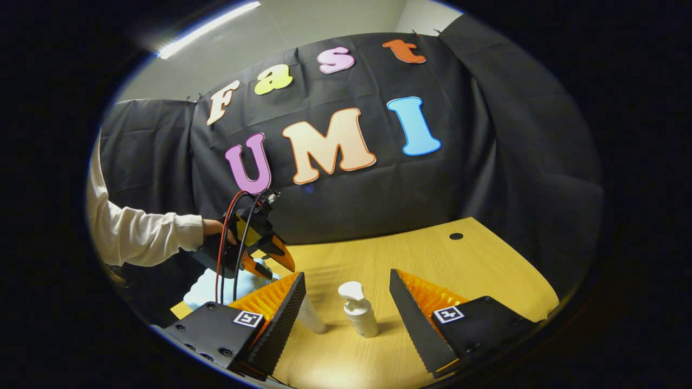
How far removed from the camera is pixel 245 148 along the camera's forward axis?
0.716 m

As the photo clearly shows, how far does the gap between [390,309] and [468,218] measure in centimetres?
60.4

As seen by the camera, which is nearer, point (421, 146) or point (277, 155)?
point (421, 146)

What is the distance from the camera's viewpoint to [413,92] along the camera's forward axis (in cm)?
58.4

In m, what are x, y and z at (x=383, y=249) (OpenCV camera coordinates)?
(0.143, 0.217, 0.631)

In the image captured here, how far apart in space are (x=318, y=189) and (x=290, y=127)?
353 millimetres

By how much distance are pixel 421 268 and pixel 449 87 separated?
0.893 metres

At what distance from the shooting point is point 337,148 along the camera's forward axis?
0.684 meters

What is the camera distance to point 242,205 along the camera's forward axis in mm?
789

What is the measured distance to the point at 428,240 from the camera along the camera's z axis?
0.599m

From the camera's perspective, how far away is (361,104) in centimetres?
63.6

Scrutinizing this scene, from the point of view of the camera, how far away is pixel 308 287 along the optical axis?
1.595ft

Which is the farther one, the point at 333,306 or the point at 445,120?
the point at 445,120

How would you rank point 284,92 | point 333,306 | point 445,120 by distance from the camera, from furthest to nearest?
point 284,92
point 445,120
point 333,306

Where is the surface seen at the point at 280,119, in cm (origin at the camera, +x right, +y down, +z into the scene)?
(-31.3, -43.6, 69.6)

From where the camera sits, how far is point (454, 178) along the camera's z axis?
2.076ft

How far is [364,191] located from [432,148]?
1.161 feet

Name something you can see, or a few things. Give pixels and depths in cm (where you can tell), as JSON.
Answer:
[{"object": "small white pump bottle", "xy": [359, 310], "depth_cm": 19.9}, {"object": "suitcase", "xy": [213, 286]}, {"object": "cream sleeve", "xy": [141, 237]}, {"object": "white tube", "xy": [312, 320], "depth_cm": 25.0}]
